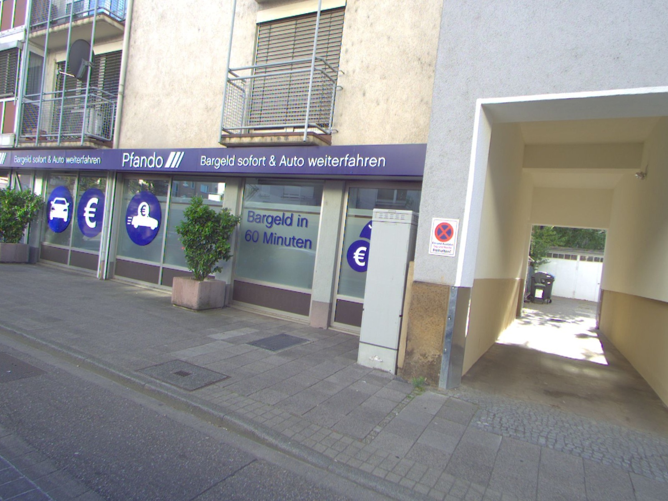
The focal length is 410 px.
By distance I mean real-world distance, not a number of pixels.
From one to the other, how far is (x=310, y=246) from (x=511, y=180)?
12.5 ft

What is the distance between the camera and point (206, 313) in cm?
713

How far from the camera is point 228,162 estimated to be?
7450mm

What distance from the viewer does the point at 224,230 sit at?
7.36 m

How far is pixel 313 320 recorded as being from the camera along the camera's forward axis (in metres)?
6.99

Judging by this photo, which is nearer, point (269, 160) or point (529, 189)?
point (269, 160)

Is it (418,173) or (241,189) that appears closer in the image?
(418,173)

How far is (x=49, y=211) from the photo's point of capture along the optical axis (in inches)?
439

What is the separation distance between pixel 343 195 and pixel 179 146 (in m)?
4.08

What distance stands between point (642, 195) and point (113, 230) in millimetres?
11253

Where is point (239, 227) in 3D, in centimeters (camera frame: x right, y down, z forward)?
(-181, -41, 793)

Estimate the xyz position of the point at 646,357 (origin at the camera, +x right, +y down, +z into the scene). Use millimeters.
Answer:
(4948, 1630, 6466)

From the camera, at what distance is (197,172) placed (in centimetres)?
780

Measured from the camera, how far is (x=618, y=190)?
11738 millimetres

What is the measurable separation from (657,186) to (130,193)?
35.0ft

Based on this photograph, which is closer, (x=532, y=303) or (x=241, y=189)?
(x=241, y=189)

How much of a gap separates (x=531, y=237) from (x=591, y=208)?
74.2 inches

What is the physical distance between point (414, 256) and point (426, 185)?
1.22 meters

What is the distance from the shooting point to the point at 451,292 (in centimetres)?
451

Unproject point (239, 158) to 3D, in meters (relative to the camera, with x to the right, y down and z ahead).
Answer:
(-1.68, -1.56, 7.33)

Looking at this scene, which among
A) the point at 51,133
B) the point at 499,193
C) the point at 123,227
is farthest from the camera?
the point at 51,133

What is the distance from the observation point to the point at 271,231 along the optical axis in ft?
27.0

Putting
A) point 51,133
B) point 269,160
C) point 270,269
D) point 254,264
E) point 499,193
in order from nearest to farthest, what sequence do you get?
point 499,193 → point 269,160 → point 270,269 → point 254,264 → point 51,133
